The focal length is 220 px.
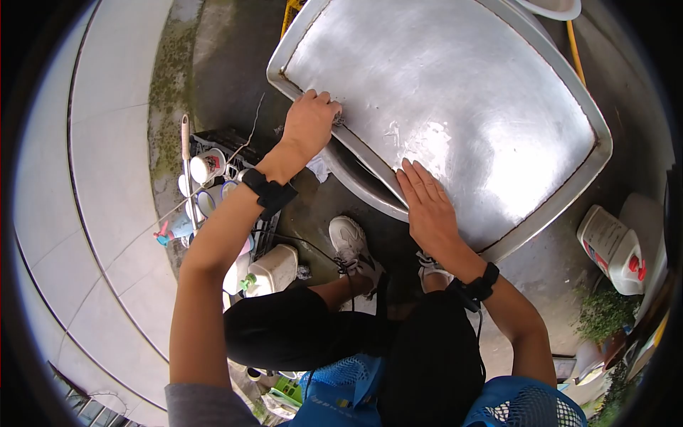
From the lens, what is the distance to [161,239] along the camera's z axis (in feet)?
1.627

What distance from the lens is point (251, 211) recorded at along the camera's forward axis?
0.842 feet

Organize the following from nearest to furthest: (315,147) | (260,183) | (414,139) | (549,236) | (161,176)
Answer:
(260,183)
(315,147)
(414,139)
(549,236)
(161,176)

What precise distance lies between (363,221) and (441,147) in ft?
1.077

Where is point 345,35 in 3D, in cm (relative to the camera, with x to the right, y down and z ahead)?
(-0.3, -35.6, 31.1)

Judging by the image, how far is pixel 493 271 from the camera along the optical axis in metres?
0.271

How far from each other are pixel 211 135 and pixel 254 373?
1.635m

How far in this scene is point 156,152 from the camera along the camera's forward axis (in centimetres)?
47.9

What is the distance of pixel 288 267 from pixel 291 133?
0.503 metres

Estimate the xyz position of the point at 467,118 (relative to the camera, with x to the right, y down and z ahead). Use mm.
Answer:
(200, -169, 296)

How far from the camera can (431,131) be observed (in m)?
0.333

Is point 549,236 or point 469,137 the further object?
point 549,236

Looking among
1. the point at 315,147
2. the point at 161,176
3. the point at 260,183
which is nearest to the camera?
the point at 260,183

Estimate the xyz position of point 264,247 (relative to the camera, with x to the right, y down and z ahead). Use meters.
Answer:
(-0.282, 0.091, 0.705)

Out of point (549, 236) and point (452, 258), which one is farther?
point (549, 236)

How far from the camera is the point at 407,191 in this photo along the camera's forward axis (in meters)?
0.356

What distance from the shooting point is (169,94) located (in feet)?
1.427

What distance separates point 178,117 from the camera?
0.513 m

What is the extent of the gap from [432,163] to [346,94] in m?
0.207

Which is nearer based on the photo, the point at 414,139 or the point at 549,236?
the point at 414,139

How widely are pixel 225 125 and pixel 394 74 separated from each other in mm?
610

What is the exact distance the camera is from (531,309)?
21.4 cm

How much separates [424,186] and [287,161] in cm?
21.9
